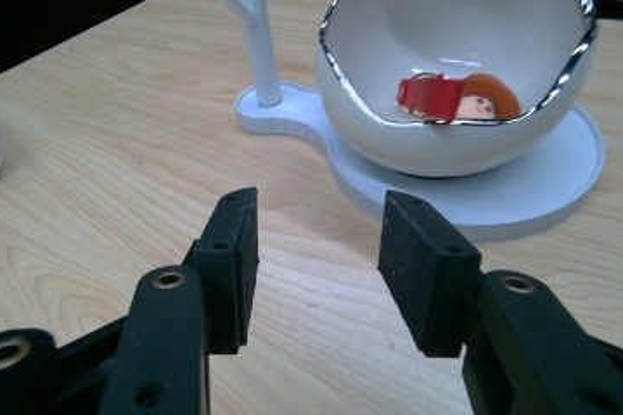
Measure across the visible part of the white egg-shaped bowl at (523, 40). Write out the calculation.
Actual size ≈ 12.2 cm
Opposite edges: (319, 89), (580, 89)
Size in the image = 580 − 319 = 261 px
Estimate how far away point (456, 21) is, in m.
0.241
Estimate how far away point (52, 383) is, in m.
0.057
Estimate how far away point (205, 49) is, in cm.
43.7
